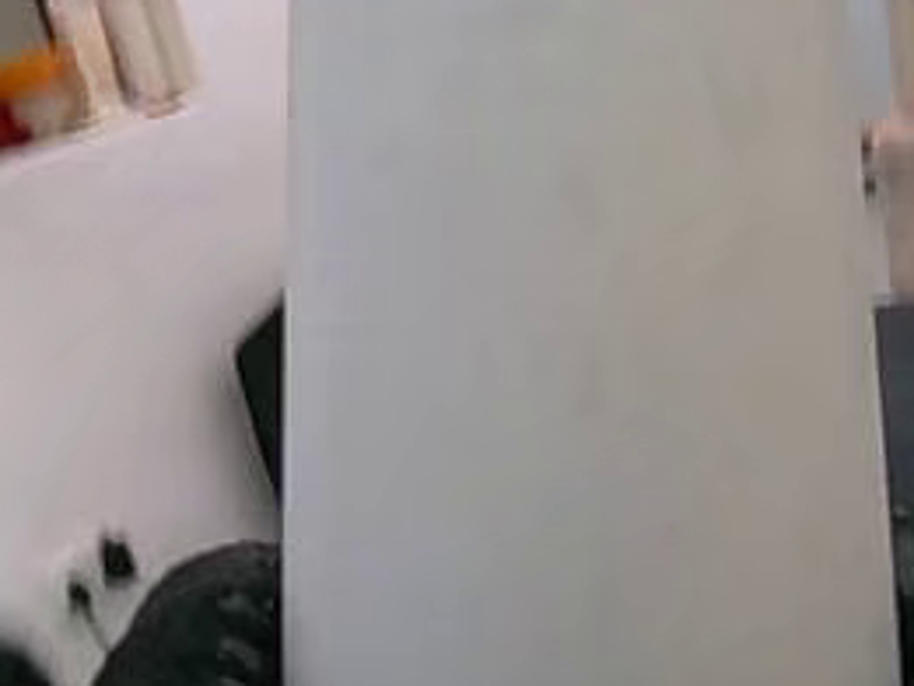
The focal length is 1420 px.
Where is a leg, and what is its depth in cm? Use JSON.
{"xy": [586, 530], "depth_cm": 6.9}
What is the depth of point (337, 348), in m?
0.075
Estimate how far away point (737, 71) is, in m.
0.071
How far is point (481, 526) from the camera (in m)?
0.070
